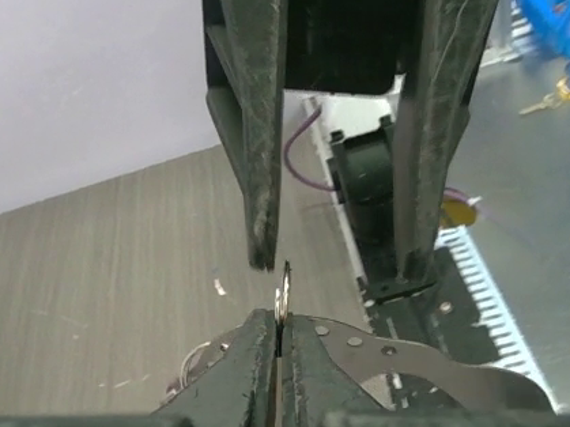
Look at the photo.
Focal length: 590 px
1. Checking: how far is the spot at (37, 238) from my camera right now?
1. 59.4 centimeters 2. 84.2 centimeters 3. 119.4 centimeters
2.
2. Which of these two is further from the camera: the spot at (279, 48), the spot at (257, 384)?
1. the spot at (257, 384) 2. the spot at (279, 48)
2.
3. Taking depth into account, what's the distance between the spot at (274, 320) and the spot at (264, 118)?
1. 4.6 centimeters 2. 2.8 centimeters
1.
4. What depth does the camera see the spot at (253, 408) at?
1. 8.4 centimeters 2. 2.5 centimeters 3. 15.5 centimeters 4. 4.5 centimeters
1.
5. i need the depth for the spot at (240, 234)
1. 73.1 centimeters 2. 25.1 centimeters 3. 35.8 centimeters 4. 51.2 centimeters
1.
6. I want to know how far the spot at (274, 320) is from the camera.
1. 41.9 centimeters 2. 13.6 centimeters 3. 19.8 centimeters 4. 28.8 centimeters
2.
